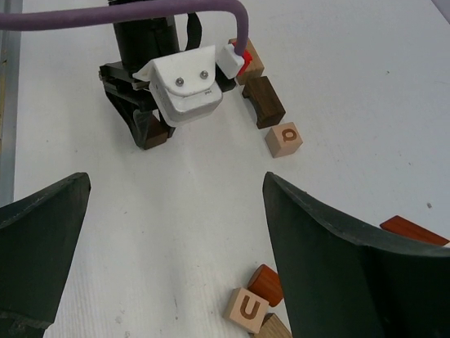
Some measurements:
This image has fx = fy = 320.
In standard image coordinates, where y grows downward, which of the reddish cylinder near (x=264, y=284) or the tan lettered cube near (x=284, y=141) has the larger y value?
Options: the reddish cylinder | the tan lettered cube
-> the reddish cylinder
Suppose the gripper picks items starting from the bottom of the frame and working up. Which of the tan lettered cube near (x=284, y=141) or the reddish cylinder near (x=264, y=284) does it pick first?
Options: the reddish cylinder | the tan lettered cube
-> the reddish cylinder
If you push the dark brown block near (x=262, y=101) sideways from its left side, as seen from the camera, does it move away from the gripper or toward the gripper?
Options: toward the gripper | away from the gripper
-> away from the gripper
